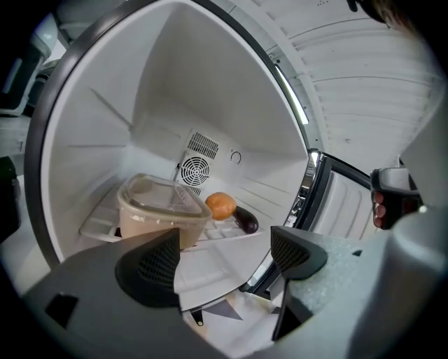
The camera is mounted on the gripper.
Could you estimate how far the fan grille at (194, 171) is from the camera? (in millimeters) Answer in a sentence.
The fan grille at (194, 171) sits 275 millimeters from the camera.
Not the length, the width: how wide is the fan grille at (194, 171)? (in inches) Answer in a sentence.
In reality, the fan grille at (194, 171) is 3.1 inches wide.
